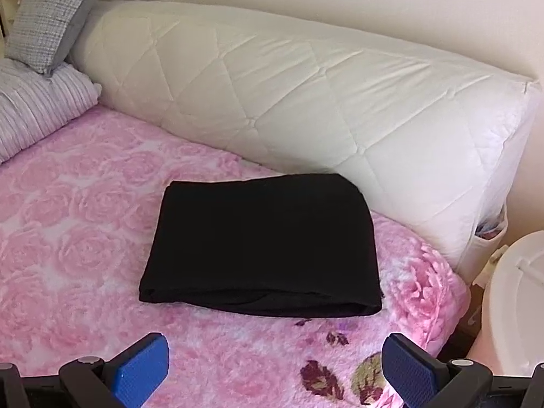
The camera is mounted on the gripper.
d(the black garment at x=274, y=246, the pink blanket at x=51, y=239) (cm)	42.9
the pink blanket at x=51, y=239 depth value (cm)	67.3
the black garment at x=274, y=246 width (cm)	32.9
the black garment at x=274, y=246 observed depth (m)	0.565
